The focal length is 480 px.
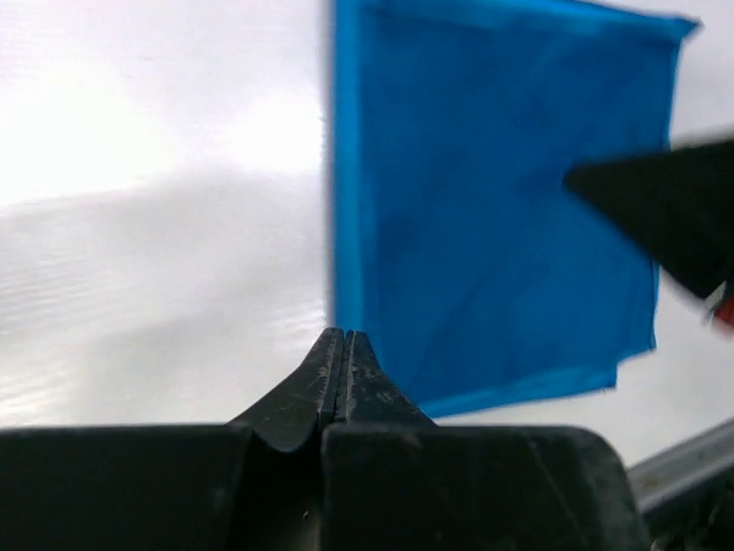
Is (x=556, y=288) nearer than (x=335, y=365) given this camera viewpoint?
No

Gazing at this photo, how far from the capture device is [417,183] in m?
0.26

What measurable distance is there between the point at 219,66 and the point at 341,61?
0.06 metres

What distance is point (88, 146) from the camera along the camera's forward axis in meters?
0.20

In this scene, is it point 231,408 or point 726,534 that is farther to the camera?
point 726,534

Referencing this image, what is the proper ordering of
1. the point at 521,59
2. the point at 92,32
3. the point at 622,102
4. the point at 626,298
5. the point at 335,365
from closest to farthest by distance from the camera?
the point at 335,365 < the point at 92,32 < the point at 521,59 < the point at 622,102 < the point at 626,298

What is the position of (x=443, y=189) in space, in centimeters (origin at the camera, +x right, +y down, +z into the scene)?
(4.3, -4.8, 27.1)

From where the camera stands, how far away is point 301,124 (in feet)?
0.77

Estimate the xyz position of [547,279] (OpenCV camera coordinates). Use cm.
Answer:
(11.8, 0.3, 31.2)

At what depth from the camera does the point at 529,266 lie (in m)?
0.30

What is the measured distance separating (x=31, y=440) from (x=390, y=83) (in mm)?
245

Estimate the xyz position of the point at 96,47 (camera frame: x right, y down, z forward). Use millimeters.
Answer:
(-112, -94, 197)

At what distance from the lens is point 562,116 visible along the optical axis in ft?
0.97

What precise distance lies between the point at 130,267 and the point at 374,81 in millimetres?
149

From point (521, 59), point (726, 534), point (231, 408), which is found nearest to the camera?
point (231, 408)

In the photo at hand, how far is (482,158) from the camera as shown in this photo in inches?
10.97

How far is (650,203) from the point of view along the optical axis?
0.621 feet

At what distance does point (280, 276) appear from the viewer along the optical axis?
0.797 ft

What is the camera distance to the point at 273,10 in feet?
0.73

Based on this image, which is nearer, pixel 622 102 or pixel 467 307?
pixel 467 307

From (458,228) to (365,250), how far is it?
5.9 cm

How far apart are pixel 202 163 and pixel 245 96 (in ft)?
0.12

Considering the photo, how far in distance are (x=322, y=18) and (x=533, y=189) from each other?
6.19 inches
